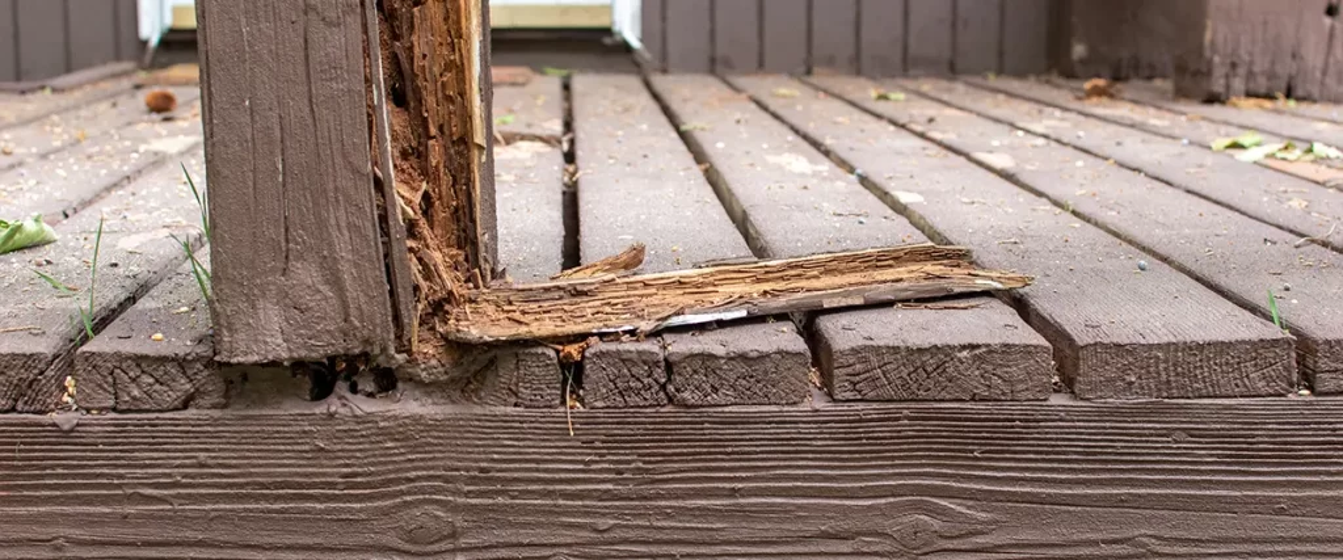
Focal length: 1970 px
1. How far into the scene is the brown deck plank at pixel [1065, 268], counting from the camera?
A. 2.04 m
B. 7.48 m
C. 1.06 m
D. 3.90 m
A
